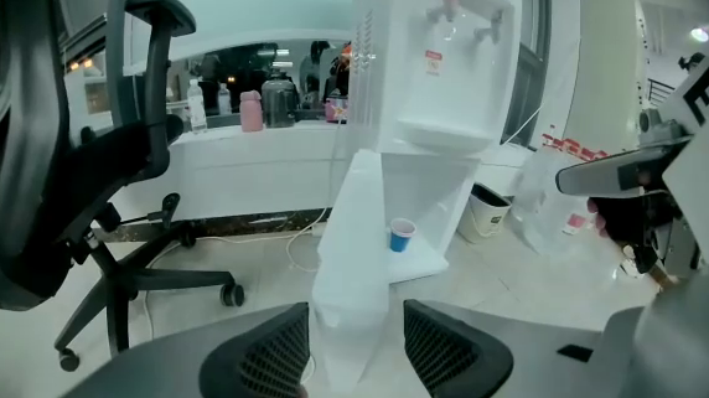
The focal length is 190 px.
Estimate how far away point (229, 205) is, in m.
0.596
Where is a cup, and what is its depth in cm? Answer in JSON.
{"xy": [403, 229], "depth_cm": 54.2}
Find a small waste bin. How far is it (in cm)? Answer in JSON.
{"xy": [485, 210], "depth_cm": 63.3}
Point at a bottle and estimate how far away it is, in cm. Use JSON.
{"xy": [193, 94], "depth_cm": 51.9}
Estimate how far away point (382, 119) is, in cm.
27.6
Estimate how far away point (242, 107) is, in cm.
53.0
